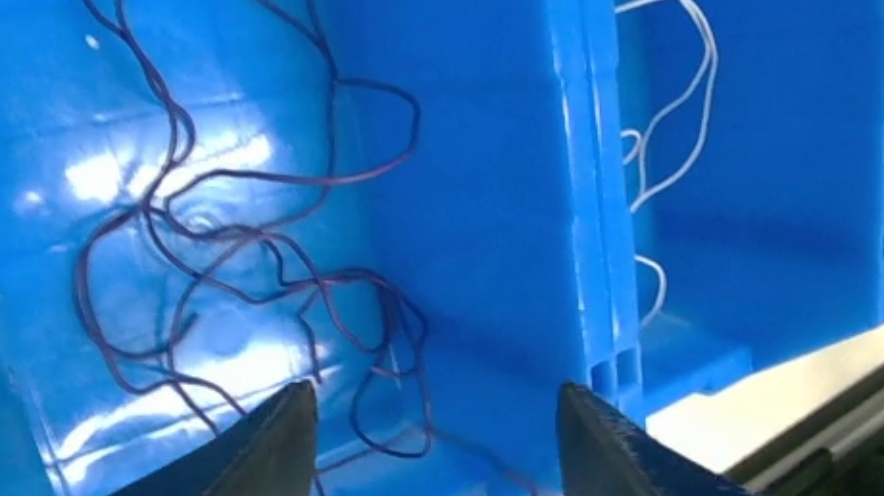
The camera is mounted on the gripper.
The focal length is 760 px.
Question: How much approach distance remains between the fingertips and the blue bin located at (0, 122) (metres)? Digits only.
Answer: 0.094

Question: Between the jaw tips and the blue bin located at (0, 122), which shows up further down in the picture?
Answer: the jaw tips

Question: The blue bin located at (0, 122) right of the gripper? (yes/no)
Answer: no

